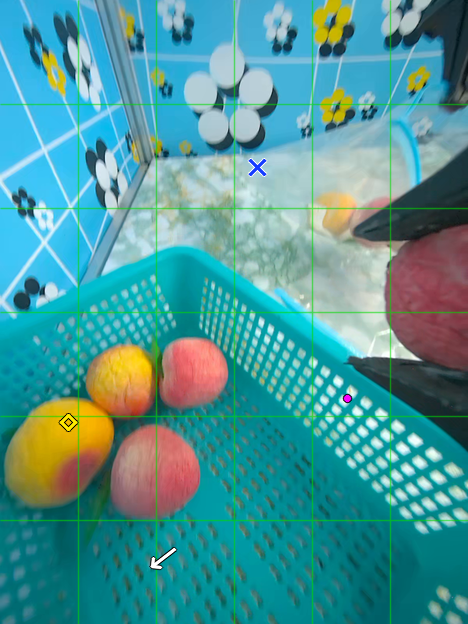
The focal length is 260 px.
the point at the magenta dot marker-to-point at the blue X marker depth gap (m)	0.405
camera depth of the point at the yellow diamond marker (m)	0.218
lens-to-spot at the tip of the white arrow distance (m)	0.209
